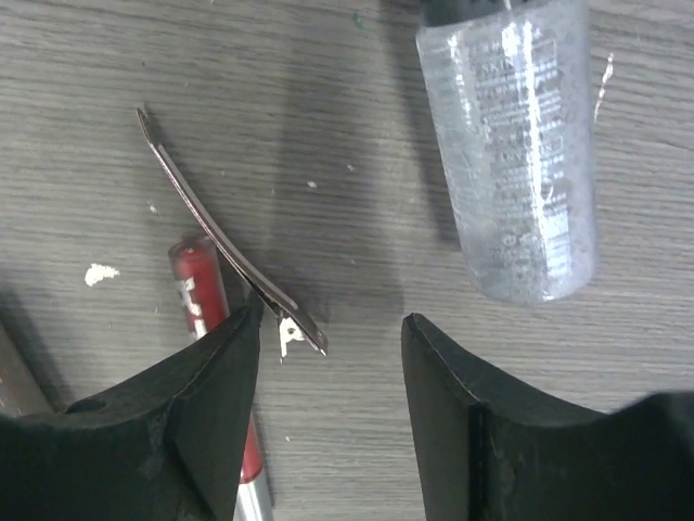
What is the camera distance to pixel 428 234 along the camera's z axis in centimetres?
14.6

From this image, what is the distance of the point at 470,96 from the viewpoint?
0.099 m

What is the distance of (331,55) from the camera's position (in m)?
0.118

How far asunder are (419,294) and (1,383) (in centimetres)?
12.6

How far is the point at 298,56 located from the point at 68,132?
0.200 ft

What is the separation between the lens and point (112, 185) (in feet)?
0.408

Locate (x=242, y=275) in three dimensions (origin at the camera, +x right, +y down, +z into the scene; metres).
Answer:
(-0.031, 0.004, 0.140)

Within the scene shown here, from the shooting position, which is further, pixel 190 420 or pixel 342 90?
pixel 342 90

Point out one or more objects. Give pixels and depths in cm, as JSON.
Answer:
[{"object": "thin metal clip", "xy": [232, 262], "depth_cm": 13.8}]

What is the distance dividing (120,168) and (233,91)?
3.6 cm

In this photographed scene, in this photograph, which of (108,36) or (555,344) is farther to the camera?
(555,344)

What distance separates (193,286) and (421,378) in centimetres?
6.8

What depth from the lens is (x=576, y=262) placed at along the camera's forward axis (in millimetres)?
114

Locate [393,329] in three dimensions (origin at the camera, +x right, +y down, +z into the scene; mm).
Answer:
(16, 24, 162)

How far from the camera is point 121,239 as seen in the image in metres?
0.132

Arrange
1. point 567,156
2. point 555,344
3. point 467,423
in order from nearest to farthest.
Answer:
point 467,423
point 567,156
point 555,344

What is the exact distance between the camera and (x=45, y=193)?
123 millimetres

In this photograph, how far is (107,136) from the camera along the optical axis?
0.388ft
